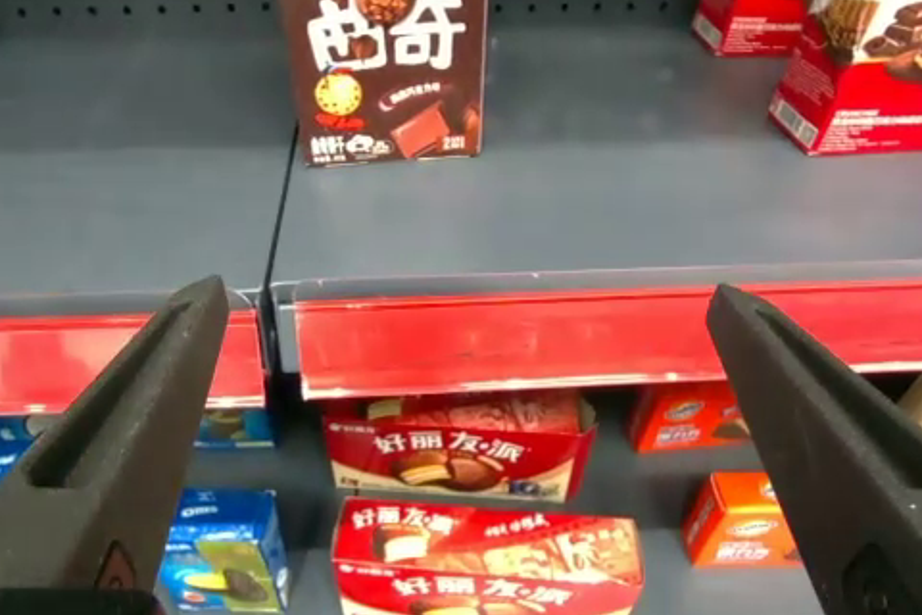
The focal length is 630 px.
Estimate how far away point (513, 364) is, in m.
0.28
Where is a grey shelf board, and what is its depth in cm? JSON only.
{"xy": [56, 173], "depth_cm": 32.8}
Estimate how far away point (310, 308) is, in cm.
26.4
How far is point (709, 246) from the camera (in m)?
0.28
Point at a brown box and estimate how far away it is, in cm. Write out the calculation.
Position in the image: (385, 29)
Opposite edges: (292, 69), (483, 69)
Apparent size = 483 - 292 = 191 px
Physical size ≈ 9.4 cm
Depth = focal length * physical size / apparent size = 630 * 9.4 / 191 = 31.0 cm
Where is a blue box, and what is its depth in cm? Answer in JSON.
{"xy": [223, 567], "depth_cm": 51.3}
